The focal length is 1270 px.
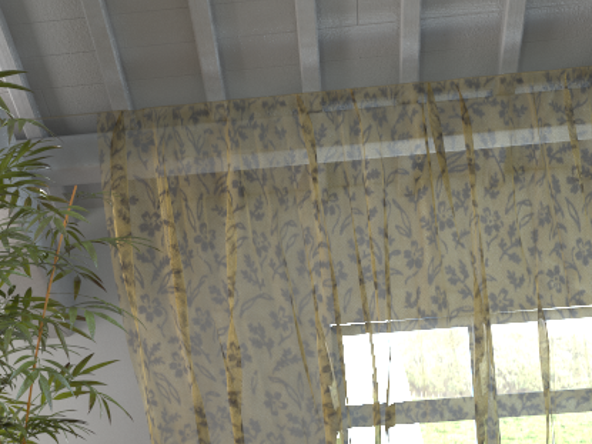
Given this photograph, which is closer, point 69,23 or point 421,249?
point 69,23

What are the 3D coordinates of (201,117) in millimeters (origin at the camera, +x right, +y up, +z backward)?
(-899, 983, -12146)

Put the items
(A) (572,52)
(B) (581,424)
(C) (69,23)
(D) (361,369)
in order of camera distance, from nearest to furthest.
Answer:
(C) (69,23) < (A) (572,52) < (B) (581,424) < (D) (361,369)

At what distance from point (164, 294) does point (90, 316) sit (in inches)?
317

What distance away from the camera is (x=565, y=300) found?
36.3ft

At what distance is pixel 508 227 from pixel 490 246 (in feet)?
0.74

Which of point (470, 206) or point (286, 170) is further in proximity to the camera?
point (286, 170)

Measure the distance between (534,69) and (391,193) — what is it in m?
5.96

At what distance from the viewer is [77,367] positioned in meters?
4.35

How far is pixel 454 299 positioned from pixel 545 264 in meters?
0.84

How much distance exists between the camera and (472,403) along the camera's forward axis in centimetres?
1112

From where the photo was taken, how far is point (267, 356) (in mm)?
11580

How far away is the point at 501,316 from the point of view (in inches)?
442

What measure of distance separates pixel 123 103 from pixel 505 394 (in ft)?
20.6

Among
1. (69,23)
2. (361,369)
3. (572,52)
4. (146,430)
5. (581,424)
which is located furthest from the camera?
(361,369)

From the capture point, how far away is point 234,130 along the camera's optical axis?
39.0 ft

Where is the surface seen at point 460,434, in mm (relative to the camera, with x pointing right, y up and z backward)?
(1408, -1825, -10852)

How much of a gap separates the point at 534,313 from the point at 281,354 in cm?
227

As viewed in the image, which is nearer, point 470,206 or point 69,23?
point 69,23

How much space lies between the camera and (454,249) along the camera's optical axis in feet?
37.5

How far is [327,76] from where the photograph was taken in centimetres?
572

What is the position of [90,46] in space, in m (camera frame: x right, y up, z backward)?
(-0.88, 0.75, -5.46)

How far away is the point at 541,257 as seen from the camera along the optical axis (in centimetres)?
1116
